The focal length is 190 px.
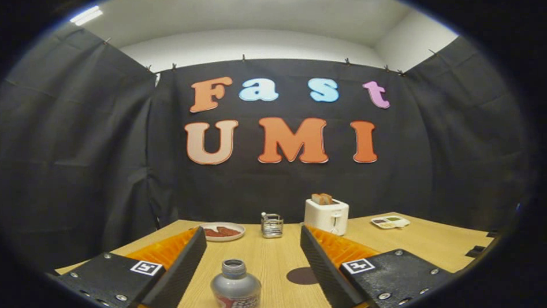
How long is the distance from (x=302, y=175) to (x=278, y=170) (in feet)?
0.423

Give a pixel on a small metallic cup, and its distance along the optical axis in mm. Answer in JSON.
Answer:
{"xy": [271, 225], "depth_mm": 686}

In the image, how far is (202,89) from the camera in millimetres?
1106

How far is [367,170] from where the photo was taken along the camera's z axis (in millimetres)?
957

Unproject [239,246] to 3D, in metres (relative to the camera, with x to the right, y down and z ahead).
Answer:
(-0.110, 0.376, 0.589)

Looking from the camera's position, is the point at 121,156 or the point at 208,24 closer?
the point at 121,156

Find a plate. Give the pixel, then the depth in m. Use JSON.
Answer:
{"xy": [221, 231], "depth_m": 0.727}

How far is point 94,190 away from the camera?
0.614 metres

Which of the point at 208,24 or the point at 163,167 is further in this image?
the point at 208,24

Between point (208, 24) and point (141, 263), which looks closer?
point (141, 263)

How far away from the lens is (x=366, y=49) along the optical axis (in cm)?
162.9

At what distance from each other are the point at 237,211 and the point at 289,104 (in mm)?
745

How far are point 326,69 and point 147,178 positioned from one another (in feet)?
4.593

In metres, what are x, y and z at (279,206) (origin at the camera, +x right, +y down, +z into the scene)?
(0.036, 0.312, 0.962)

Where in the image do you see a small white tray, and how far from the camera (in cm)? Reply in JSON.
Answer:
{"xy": [390, 222], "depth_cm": 69.0}

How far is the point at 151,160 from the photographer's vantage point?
1010mm

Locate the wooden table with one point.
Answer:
[277, 306]

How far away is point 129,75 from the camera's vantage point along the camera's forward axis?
84.7cm

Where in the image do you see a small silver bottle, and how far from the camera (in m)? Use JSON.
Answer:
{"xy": [235, 289], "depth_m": 0.190}

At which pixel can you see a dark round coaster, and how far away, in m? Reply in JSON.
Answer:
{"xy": [302, 275], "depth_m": 0.366}

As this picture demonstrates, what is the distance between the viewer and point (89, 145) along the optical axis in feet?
1.987

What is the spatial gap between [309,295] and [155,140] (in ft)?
3.943

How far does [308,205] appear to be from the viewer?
74.4cm
